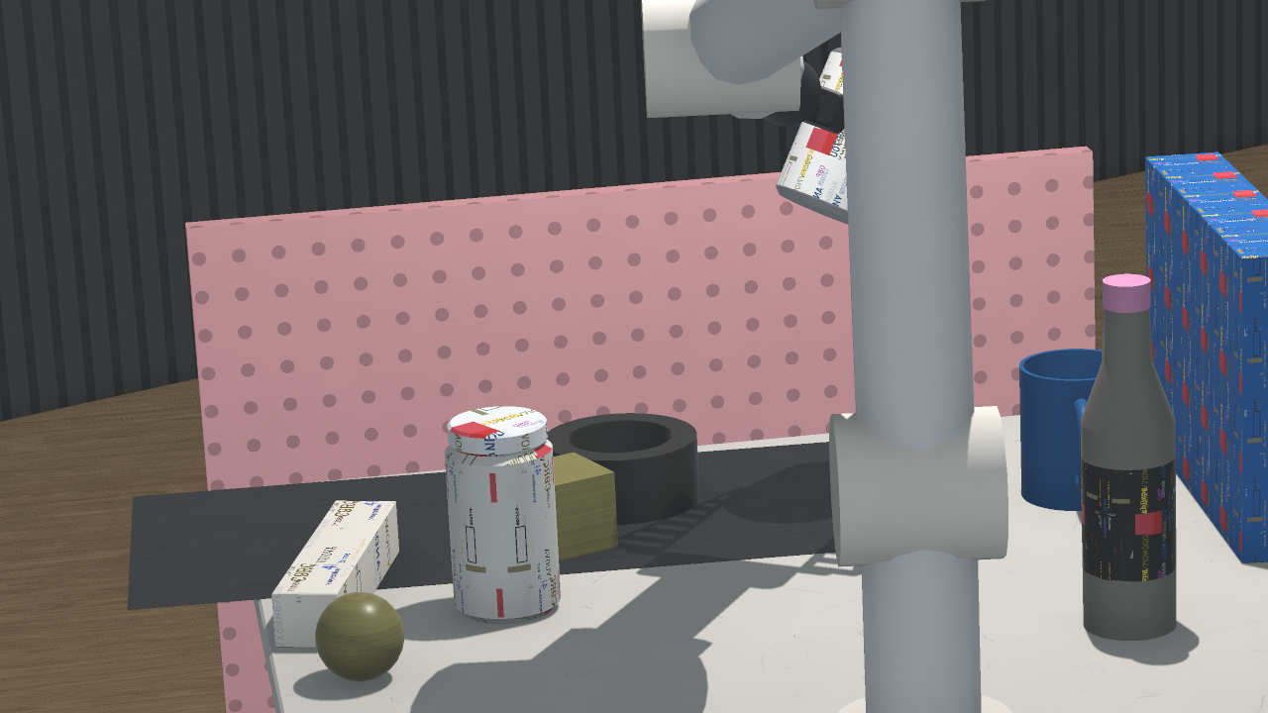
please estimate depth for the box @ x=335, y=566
2.52 m
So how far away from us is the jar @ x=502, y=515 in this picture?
2.48 m
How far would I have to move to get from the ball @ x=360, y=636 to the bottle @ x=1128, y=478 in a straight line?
0.49 m
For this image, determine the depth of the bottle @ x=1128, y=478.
2.40 m
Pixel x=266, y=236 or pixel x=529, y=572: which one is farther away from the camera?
Pixel x=266, y=236
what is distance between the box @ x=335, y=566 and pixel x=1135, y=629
0.53 m
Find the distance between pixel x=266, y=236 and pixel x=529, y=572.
0.70 m
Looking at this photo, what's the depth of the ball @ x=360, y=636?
2.39 m
